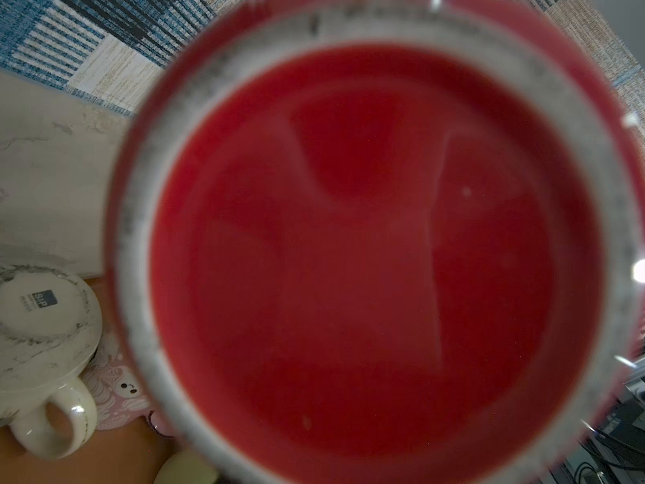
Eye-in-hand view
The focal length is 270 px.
**Question:** If the camera panned left, would the cream marbled mug @ (x=29, y=327)'s distance from the centre of the view grow?
**Answer:** No

**Question:** Would an arrow drawn from the gripper pointing toward the pink patterned mug @ (x=112, y=398) aim to the right or left?
**Answer:** Left

**Question:** Measuring x from the photo's centre, increasing to the left, is the cream marbled mug @ (x=29, y=327)'s horizontal error negative or positive?
**Answer:** Positive

